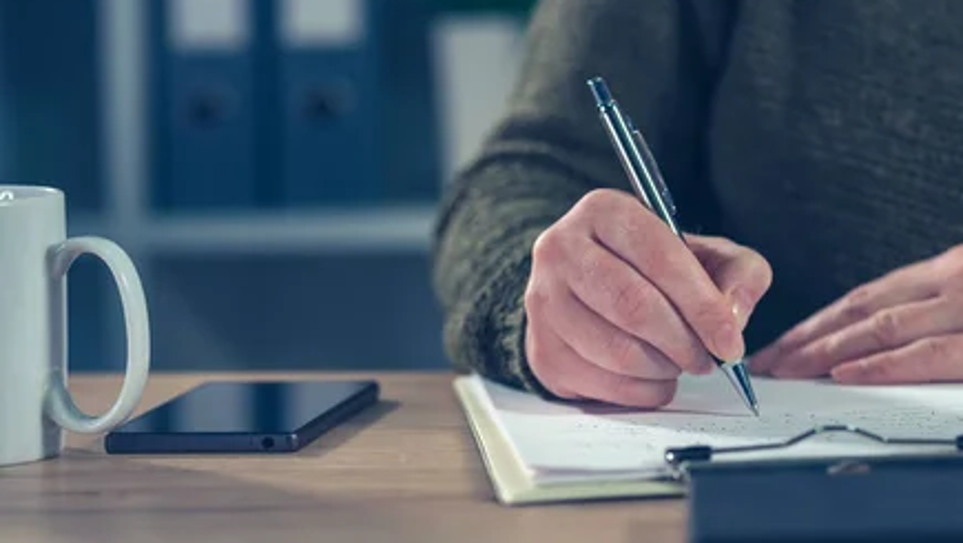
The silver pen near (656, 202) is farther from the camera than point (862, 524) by 24.7cm.
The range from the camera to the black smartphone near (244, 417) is 97.3cm.
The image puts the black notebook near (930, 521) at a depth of 76.3cm.
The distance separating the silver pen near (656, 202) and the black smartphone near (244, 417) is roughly 17.3cm.
